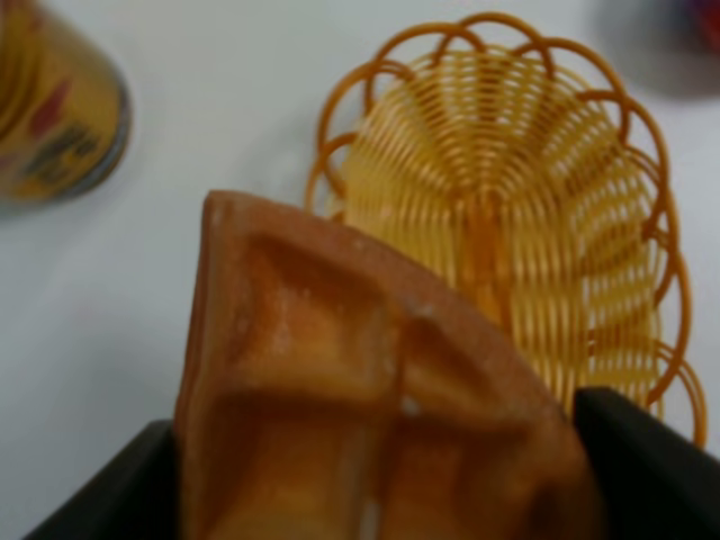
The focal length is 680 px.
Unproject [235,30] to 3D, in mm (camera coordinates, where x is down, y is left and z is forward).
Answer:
(-83, 44, 245)

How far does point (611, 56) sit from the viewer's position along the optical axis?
23.4 centimetres

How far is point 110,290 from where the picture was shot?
0.772ft

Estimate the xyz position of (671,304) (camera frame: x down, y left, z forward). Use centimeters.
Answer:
(1.3, -10.1, 22.4)

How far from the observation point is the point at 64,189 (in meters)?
0.237

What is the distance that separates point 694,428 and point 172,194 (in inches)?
7.42

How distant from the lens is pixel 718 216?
0.743ft

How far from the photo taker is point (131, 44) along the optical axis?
0.807 feet

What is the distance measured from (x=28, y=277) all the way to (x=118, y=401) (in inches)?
2.13

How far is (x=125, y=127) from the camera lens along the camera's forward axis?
242 mm

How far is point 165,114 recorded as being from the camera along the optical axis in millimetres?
242

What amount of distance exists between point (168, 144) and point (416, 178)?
8.8 centimetres

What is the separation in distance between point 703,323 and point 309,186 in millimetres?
136

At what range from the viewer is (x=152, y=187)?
0.784 ft

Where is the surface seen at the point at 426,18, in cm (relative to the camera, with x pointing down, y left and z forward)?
(-8.6, -2.4, 24.0)

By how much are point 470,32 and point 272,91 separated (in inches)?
2.80

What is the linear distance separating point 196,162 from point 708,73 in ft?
0.574

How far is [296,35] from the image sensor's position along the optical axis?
0.798 ft
